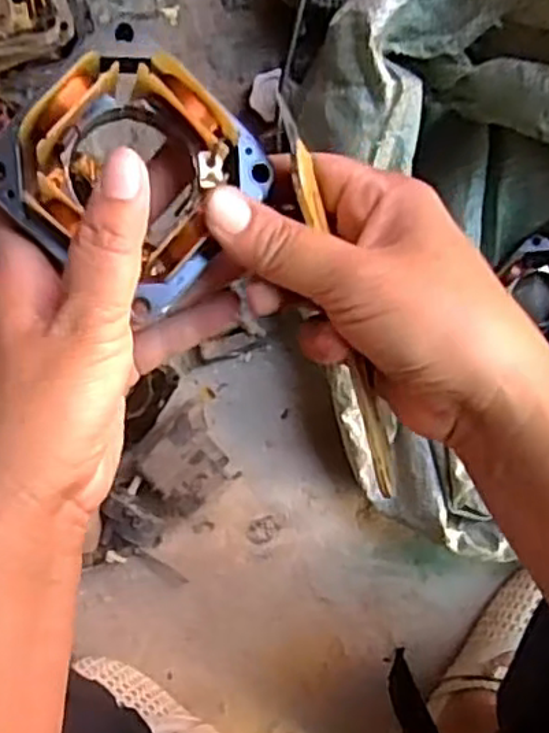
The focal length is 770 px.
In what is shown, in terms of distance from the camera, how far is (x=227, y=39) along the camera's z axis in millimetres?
710

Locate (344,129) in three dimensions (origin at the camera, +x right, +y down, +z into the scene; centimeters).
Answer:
(4.9, -16.6, 59.4)

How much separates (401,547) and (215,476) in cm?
19.4

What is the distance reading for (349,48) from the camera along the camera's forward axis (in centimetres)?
58.0

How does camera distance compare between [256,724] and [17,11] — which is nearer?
[17,11]

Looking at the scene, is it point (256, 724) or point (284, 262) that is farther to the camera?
point (256, 724)

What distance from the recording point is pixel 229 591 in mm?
700

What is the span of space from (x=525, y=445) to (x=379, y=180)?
109 millimetres

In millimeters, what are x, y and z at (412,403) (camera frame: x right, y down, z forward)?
(50, 15, 284)

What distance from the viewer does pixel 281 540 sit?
707mm

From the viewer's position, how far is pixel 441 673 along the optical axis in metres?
0.698

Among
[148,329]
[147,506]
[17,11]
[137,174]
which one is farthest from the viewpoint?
[147,506]

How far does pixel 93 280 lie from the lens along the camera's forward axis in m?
0.259

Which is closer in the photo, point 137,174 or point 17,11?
point 137,174

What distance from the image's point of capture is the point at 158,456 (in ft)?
2.132

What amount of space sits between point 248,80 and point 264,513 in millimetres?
377

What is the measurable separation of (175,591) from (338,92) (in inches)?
17.19

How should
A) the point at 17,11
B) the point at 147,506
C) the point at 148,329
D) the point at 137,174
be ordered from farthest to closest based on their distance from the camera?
the point at 147,506
the point at 17,11
the point at 148,329
the point at 137,174

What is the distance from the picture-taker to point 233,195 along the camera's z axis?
275mm

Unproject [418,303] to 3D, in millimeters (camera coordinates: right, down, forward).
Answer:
(47, -19, 262)

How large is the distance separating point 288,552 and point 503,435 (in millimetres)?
469

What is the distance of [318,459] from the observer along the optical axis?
27.83 inches

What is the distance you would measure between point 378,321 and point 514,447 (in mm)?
64
